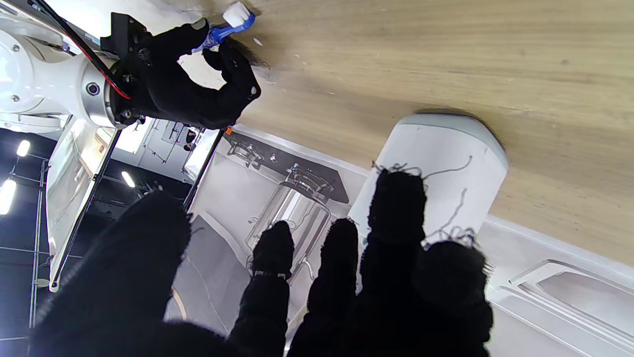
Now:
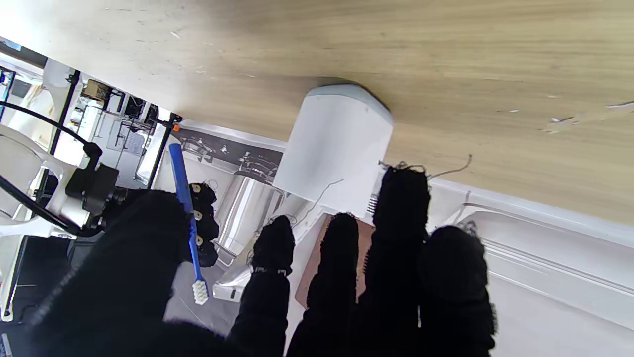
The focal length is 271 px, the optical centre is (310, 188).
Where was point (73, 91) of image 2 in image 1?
hidden
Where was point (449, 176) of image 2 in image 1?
[537, 226]
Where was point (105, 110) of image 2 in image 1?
hidden
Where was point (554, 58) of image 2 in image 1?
out of view
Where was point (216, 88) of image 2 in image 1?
[283, 99]
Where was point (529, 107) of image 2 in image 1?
out of view
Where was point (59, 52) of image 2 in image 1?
hidden
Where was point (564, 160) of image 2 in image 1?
out of view
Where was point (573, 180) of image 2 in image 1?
out of view
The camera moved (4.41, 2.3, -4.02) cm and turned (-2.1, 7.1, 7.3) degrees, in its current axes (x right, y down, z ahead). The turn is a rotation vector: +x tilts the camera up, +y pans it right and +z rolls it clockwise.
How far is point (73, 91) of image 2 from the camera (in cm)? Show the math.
Match in image 1: hidden, so can't triangulate
Depth ~ 122.0 cm
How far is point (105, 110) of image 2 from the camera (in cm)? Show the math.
Match in image 1: hidden, so can't triangulate
Depth ~ 415.4 cm
